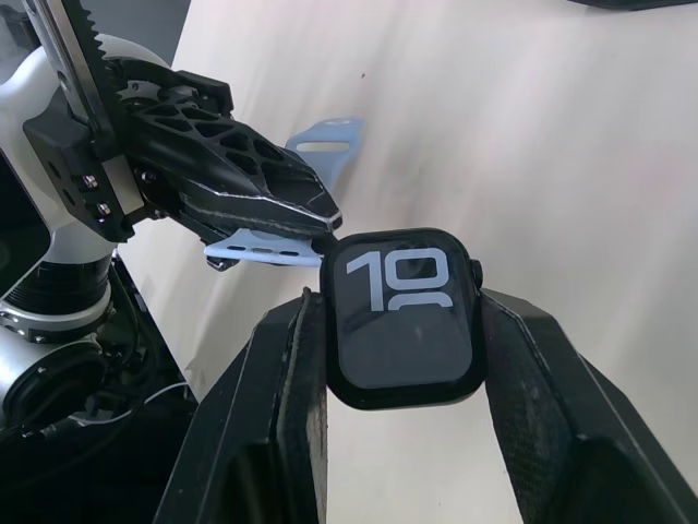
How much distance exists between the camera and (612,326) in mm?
136

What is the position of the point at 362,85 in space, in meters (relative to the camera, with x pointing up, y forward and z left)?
(0.102, 0.256, -0.008)

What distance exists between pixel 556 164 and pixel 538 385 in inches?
4.75

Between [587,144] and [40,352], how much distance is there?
33.3cm

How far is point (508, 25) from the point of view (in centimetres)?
18.8

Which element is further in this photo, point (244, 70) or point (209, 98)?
point (244, 70)

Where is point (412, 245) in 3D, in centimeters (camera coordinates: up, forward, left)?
(0.3, 10.0, -1.5)

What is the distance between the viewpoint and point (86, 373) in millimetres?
311

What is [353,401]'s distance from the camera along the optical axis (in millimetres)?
88

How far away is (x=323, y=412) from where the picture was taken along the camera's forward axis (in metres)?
0.079

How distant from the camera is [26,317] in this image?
26.5 centimetres

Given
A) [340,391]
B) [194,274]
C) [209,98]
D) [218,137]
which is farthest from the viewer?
[194,274]

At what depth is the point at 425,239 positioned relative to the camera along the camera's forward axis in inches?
3.96

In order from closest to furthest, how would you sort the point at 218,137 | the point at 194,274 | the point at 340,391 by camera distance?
1. the point at 340,391
2. the point at 218,137
3. the point at 194,274

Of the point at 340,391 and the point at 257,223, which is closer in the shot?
the point at 340,391

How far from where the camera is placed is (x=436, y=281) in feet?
0.316

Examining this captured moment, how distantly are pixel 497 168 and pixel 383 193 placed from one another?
2.53 inches

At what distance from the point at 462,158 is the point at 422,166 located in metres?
0.023

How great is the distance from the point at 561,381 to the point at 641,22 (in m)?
0.151

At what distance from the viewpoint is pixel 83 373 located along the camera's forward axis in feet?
1.009

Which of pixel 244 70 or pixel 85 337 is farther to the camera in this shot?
pixel 244 70

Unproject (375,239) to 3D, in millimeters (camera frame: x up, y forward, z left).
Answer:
(4, 101, -6)

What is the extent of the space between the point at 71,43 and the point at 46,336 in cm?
24.6
